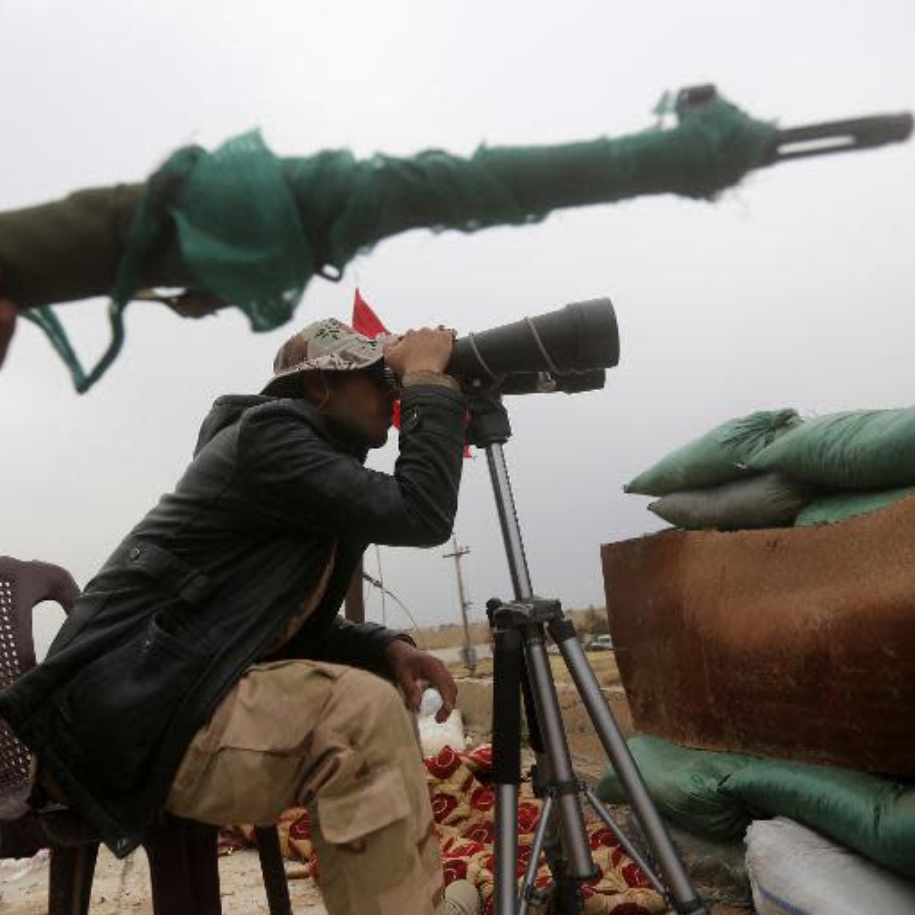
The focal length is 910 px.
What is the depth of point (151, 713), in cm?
126.3
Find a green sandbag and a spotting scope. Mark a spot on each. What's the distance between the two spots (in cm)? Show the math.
Green sandbag: at (876, 814), depth ≈ 155.8 cm
Spotting scope: at (542, 352), depth ≈ 149.1 cm
Gap in the image plane ≈ 97.6 cm
Depth gap = 155.8 − 149.1 = 6.7 cm
Total distance = √(gap in the image plane² + depth gap²) = √(97.6² + 6.7²) = 97.8 cm
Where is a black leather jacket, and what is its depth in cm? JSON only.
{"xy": [226, 590], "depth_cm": 139.6}
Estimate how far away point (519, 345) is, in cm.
151.3
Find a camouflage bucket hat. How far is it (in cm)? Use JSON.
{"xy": [322, 354], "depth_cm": 160.8}
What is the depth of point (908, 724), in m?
1.56
